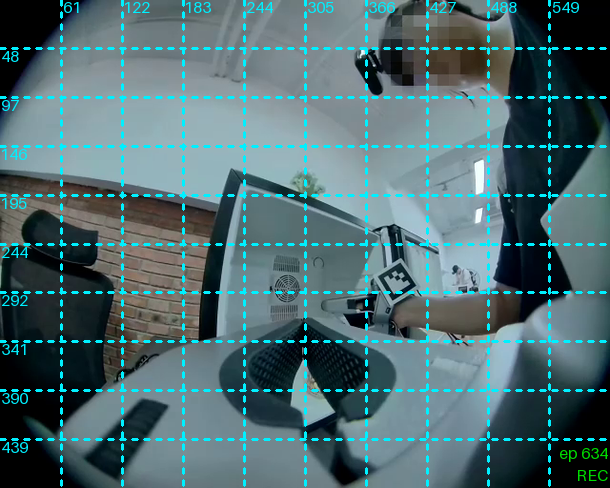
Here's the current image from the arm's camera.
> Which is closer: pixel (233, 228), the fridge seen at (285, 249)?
pixel (233, 228)
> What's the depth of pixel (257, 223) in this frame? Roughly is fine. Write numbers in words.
thirty centimetres
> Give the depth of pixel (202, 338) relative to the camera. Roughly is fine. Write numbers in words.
thirteen centimetres
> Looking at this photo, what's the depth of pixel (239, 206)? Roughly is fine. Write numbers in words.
twenty centimetres
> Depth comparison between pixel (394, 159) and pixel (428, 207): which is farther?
pixel (428, 207)
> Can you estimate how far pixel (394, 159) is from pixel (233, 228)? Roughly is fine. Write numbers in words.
one hundred eighty-four centimetres
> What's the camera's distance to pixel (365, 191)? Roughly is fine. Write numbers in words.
one hundred thirty-nine centimetres
